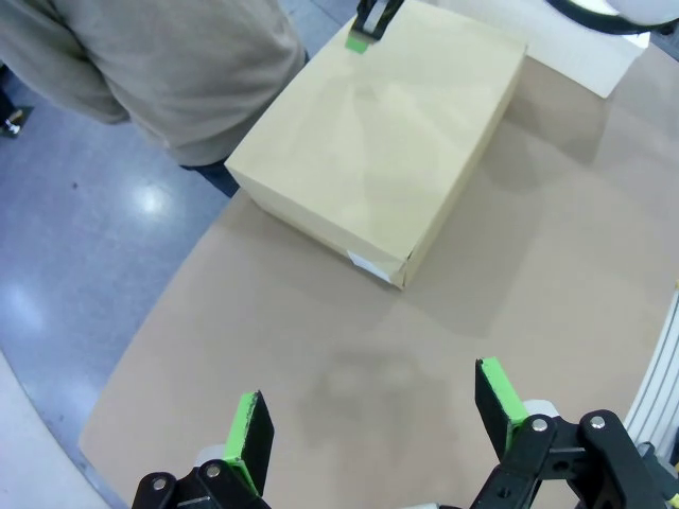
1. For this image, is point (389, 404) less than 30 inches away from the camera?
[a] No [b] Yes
[b] Yes
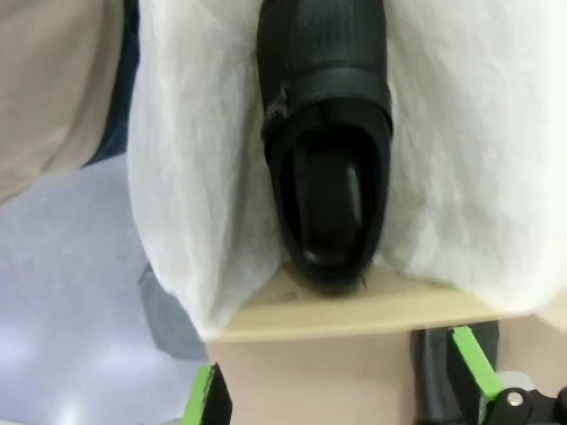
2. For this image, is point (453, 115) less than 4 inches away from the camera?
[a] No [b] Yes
[a] No
